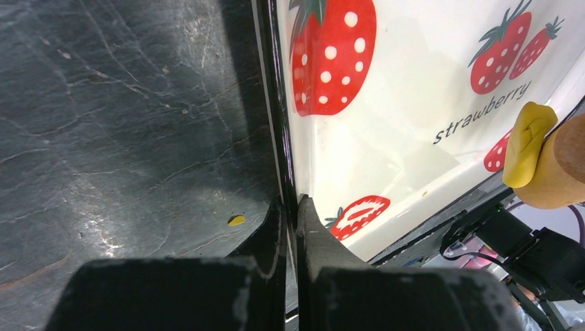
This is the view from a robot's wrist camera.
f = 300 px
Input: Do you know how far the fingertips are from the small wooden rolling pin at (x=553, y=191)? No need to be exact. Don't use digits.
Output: sixteen centimetres
